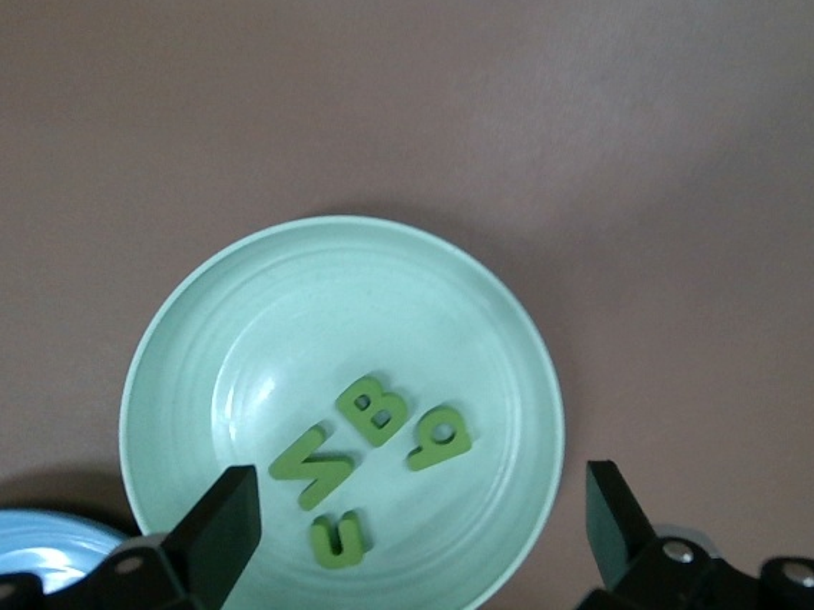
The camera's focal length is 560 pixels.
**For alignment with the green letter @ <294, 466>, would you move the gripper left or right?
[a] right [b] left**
b

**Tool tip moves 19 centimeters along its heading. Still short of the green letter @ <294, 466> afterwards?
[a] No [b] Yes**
a

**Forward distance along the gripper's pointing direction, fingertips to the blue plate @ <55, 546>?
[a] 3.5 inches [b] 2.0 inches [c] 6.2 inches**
a

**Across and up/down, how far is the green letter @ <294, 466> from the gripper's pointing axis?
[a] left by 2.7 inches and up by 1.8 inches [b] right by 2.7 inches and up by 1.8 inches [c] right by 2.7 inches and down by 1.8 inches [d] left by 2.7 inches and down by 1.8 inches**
d

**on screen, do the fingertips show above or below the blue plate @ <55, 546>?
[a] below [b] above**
b

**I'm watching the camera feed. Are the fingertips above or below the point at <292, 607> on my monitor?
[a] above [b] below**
a

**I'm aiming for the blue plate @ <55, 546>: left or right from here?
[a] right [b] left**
b

